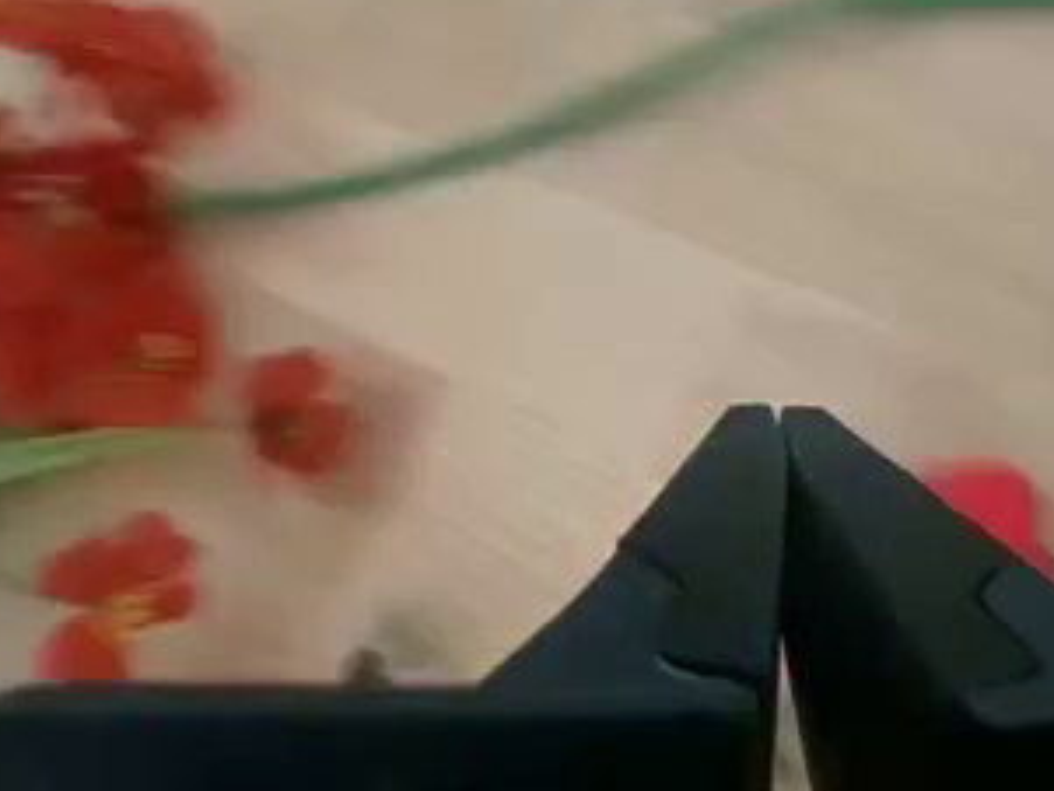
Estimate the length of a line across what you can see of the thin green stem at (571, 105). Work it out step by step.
Physical size ≈ 14.4 cm
Opposite edges: (223, 220), (822, 24)
Size in the image = √((822 − 223)² + (220 − 24)²) = 630 px
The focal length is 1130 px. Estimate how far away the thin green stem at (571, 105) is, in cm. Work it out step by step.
Depth = focal length × physical size / size in the image = 1130 × 14.4 / 630 = 25.8 cm
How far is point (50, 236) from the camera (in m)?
0.228
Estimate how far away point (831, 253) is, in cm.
22.8
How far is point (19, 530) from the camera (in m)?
0.249
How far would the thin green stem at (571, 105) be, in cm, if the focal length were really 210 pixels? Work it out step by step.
Depth = focal length × physical size / size in the image = 210 × 14.4 / 630 = 4.8 cm
